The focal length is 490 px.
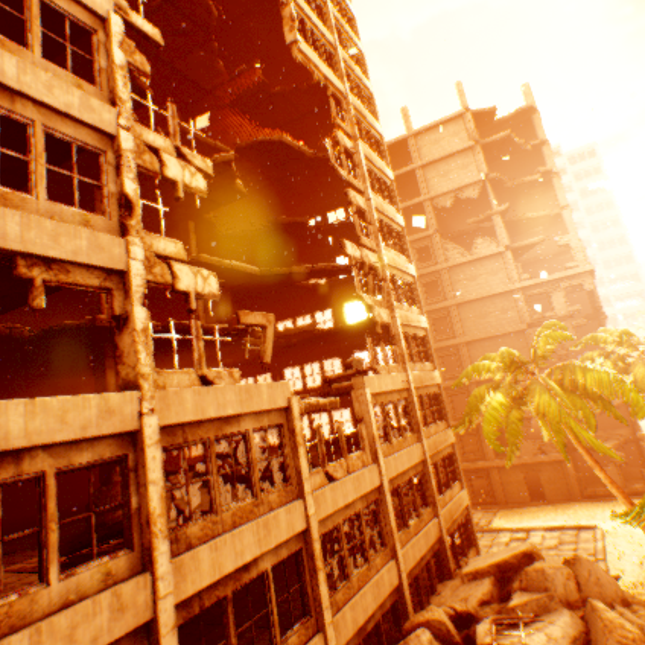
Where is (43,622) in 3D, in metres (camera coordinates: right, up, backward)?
(-3.79, -4.03, -6.91)

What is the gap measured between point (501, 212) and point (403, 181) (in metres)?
9.78

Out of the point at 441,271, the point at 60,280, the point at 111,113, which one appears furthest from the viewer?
the point at 441,271

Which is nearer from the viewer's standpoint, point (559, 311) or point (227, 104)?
point (227, 104)

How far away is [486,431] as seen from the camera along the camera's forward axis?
72.5 feet

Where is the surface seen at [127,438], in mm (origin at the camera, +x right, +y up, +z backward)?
(-3473, -2020, -8781)

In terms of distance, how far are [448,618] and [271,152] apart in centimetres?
1949

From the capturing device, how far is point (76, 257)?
846 cm

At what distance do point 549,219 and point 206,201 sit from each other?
1290 inches

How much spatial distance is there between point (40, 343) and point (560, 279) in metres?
33.9

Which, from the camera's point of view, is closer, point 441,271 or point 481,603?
point 481,603

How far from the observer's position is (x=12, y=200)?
7754 millimetres

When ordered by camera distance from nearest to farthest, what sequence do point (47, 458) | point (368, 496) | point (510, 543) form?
point (47, 458) → point (368, 496) → point (510, 543)

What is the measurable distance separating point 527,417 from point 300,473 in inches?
1127

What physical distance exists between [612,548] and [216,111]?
28972 mm

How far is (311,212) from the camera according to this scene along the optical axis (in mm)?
30971

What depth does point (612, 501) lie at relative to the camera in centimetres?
3376

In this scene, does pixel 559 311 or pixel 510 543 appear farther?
pixel 559 311

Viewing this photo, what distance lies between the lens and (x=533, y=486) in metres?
41.3

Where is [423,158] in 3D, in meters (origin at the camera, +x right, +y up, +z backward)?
(8.84, 14.45, -41.66)

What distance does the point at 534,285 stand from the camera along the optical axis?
3726 centimetres

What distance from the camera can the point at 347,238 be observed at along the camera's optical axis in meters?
29.2

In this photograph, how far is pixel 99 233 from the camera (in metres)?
8.99
